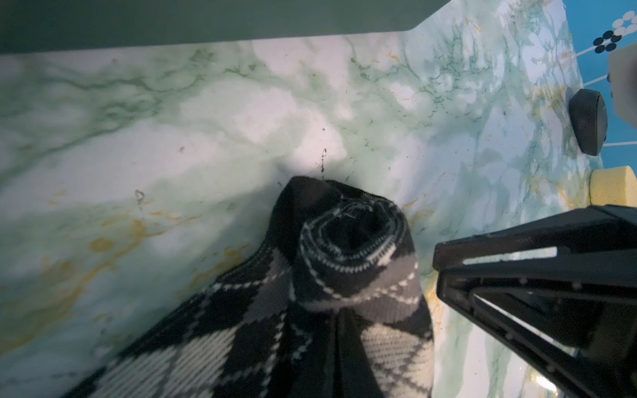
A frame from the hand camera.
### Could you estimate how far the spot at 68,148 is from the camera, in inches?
Depth: 3 inches.

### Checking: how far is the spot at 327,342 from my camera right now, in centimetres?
Looks like 7 centimetres.

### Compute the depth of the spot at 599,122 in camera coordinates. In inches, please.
It's 12 inches away.

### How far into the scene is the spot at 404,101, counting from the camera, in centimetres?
15 centimetres, roughly.

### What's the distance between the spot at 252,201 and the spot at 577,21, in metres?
Roughly 0.63 metres in a straight line.

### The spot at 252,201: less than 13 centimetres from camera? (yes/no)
yes

